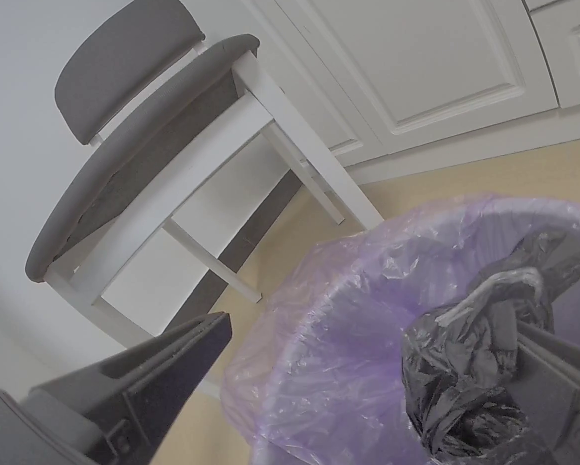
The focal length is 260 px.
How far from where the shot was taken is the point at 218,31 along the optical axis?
0.578 meters

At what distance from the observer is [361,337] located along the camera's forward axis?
173mm

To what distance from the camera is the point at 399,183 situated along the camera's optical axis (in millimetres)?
637

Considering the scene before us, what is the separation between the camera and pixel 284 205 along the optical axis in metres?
1.123

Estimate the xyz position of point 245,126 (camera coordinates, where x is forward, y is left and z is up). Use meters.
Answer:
(0.251, 0.048, 0.105)

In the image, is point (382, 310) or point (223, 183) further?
point (223, 183)

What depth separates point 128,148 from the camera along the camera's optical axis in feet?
0.713

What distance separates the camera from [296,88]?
1.956 ft

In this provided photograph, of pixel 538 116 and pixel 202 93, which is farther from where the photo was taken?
pixel 538 116

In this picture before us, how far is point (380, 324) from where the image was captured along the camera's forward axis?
0.171 m

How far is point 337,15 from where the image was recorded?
14.87 inches

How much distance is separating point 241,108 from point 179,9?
1.556 feet

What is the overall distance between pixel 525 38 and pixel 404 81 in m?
0.240

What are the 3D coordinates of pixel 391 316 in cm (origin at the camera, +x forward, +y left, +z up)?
(17.0, -6.8, -6.0)

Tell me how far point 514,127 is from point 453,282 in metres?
0.430

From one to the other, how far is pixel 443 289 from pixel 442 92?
0.417m

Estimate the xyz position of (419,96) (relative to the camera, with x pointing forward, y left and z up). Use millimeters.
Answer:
(421, -252, 267)

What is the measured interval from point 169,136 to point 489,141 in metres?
0.560

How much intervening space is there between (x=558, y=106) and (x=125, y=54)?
89.1 centimetres

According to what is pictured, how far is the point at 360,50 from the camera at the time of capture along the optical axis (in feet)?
1.361

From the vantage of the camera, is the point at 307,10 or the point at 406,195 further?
the point at 406,195

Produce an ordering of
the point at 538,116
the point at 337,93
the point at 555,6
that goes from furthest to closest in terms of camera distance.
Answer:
the point at 337,93 > the point at 538,116 > the point at 555,6

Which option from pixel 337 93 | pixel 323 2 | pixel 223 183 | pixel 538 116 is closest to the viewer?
pixel 538 116
